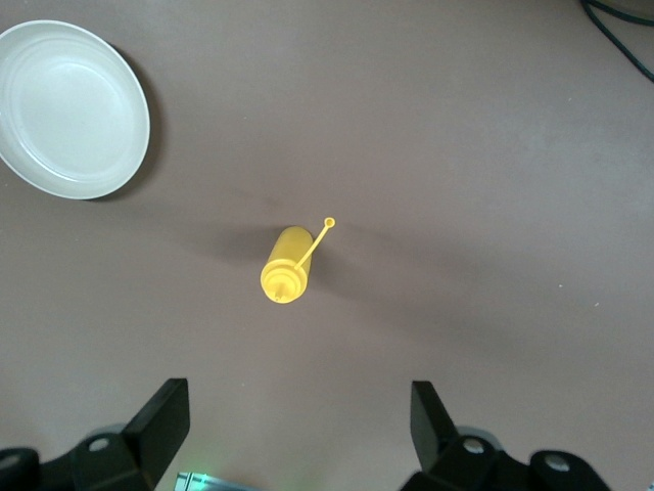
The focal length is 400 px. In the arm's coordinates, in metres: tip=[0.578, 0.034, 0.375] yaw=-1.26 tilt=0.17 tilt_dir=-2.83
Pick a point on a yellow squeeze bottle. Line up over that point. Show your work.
Yellow squeeze bottle: pixel (284, 275)
Where the gripper would land: (318, 213)
Offset right in the picture ≈ -0.031 m
Offset up in the picture ≈ -0.032 m
Picture right, in the arm's axes = (cos(yaw), sin(yaw)) = (cos(-1.26), sin(-1.26)) = (0.306, -0.952)
Picture up, in the arm's axes = (-sin(yaw), cos(yaw)) = (0.952, 0.306)
Move = offset right × picture right + offset up × picture up = -0.031 × (0.306, -0.952) + (-0.032) × (0.952, 0.306) = (-0.040, 0.020) m
Goal = tip + move = (0.578, 0.034) + (-0.040, 0.020) = (0.538, 0.054) m
Length of the move = √((-0.040)² + 0.020²) = 0.045 m
Already lined up (within 0.02 m)? 0.045 ≥ 0.02, so no
